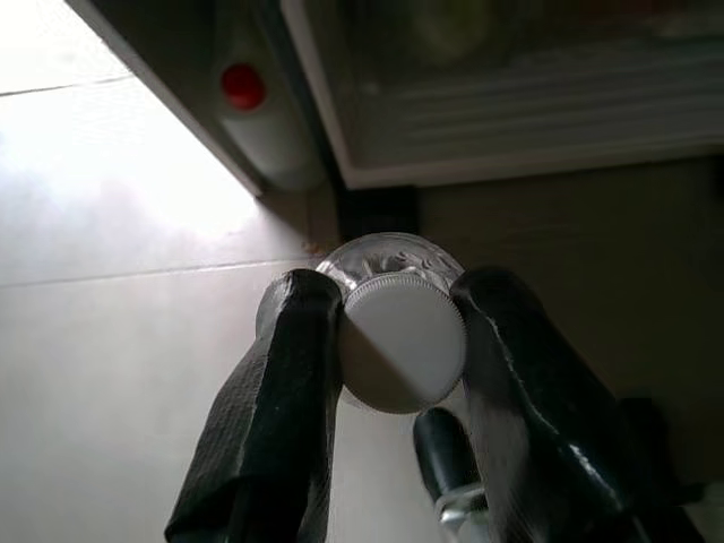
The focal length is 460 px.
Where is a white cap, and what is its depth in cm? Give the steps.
Position in the image: (403, 327)
Endpoints: (402, 273), (402, 412)
Span in the image = 412 - 273 = 139 px
Physical span: about 2.7 cm
Distance from the camera = focal length * physical span / span in the image = 460 * 2.7 / 139 = 8.9 cm
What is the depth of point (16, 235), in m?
0.75
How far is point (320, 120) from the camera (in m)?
0.47
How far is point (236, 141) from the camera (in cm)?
55.4
